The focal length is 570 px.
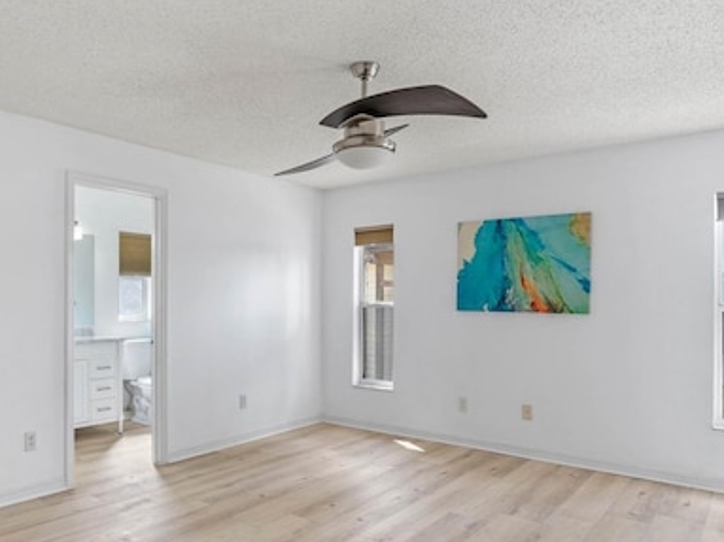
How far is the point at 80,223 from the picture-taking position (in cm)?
571

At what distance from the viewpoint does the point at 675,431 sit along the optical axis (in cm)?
443

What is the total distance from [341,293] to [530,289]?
1922 mm

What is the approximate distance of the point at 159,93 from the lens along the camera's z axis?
3204 millimetres

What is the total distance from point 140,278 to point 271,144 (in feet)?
9.91

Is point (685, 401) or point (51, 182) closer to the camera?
point (51, 182)

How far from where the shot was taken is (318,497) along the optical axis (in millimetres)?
3674

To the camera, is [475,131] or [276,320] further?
[276,320]

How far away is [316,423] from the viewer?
589 centimetres

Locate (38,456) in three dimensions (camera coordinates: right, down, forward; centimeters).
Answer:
(-214, 123, 338)

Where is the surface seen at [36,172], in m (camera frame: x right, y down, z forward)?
(-2.17, -0.66, 3.50)

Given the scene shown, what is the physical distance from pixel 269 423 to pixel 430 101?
3749mm

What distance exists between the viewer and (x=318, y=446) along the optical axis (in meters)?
5.00

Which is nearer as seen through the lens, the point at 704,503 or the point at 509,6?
the point at 509,6

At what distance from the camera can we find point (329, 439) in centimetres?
528

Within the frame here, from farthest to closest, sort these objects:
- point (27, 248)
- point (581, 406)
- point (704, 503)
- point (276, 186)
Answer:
point (276, 186) → point (581, 406) → point (704, 503) → point (27, 248)

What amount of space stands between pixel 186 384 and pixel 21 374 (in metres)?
1.43

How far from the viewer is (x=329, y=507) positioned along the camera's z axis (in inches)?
138

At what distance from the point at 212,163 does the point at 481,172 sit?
7.71ft

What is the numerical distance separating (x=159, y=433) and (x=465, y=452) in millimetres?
2603

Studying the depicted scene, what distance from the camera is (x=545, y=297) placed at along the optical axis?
193 inches

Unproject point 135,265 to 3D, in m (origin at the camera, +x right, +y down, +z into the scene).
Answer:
(-2.64, -0.07, 6.24)

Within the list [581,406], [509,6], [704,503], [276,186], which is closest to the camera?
[509,6]
